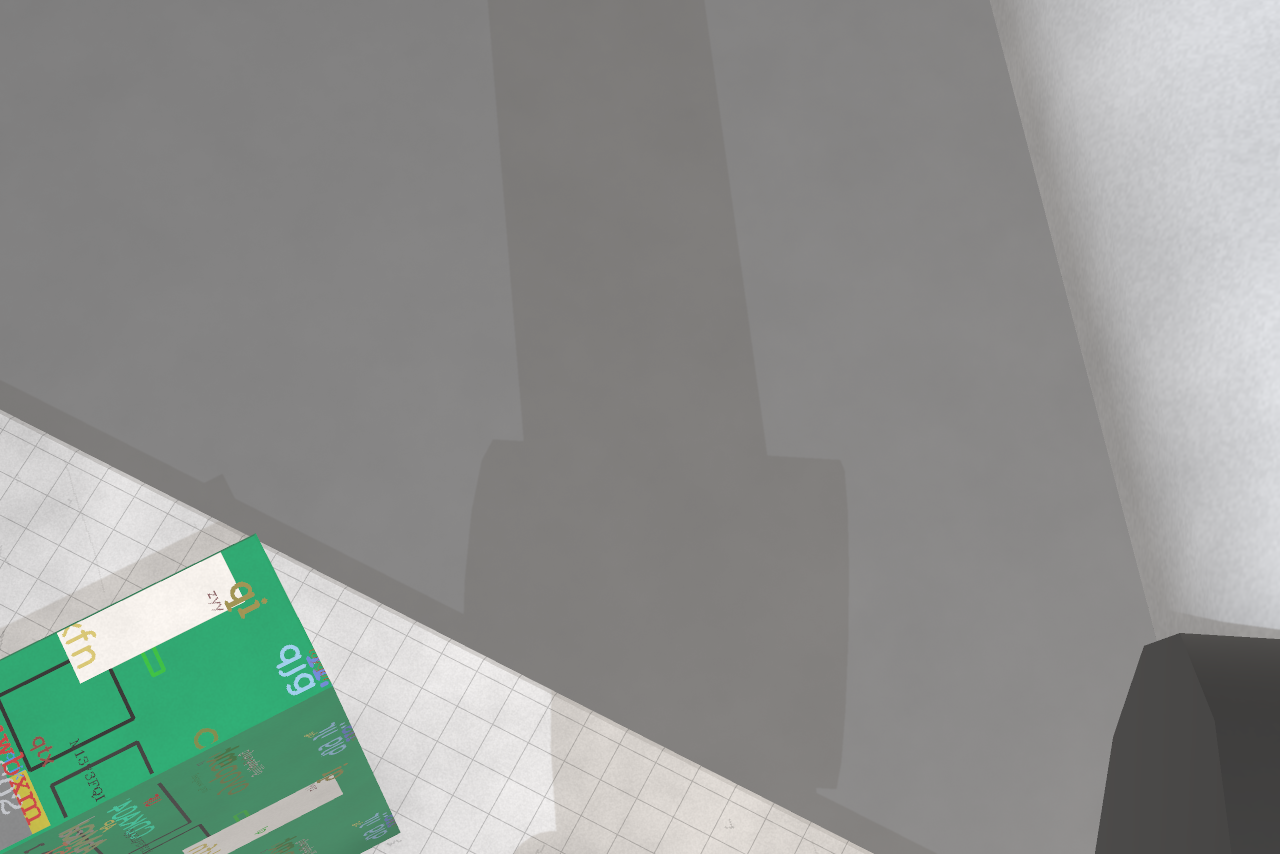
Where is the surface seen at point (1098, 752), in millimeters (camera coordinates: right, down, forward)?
(282, 200, 1556)

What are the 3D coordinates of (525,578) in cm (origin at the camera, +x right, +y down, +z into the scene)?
(-7.3, 9.6, 160.3)

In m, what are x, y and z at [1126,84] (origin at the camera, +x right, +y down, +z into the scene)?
(0.062, -0.044, 0.322)

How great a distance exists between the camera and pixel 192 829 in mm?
783

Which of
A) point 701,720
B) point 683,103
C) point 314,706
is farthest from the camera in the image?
point 683,103

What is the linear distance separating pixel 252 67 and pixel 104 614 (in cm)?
105.5

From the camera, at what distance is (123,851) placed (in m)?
0.767

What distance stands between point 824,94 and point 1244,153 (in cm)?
144.0

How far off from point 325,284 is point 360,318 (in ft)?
0.114

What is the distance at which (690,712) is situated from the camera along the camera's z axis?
1569 mm

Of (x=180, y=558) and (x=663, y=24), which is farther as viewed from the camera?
(x=663, y=24)

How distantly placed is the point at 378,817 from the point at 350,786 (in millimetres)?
52

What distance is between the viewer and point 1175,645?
0.869 ft

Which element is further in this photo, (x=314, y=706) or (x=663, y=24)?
(x=663, y=24)

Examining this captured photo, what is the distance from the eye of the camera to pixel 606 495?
1623 millimetres

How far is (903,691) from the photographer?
1.572 m

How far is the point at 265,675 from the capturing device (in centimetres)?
73.1

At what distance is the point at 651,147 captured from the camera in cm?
171.6

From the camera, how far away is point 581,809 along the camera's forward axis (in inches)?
35.88

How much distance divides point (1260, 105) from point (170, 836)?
54.6 centimetres

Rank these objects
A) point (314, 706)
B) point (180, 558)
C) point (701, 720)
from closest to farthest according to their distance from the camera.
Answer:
point (314, 706)
point (180, 558)
point (701, 720)

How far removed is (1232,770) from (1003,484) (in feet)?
4.581
